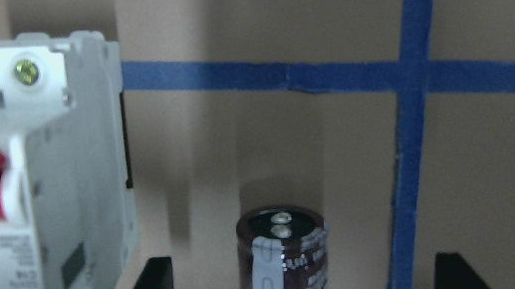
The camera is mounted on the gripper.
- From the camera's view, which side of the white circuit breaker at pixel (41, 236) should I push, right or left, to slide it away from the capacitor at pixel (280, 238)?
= right
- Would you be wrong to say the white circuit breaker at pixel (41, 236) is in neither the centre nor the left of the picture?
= yes
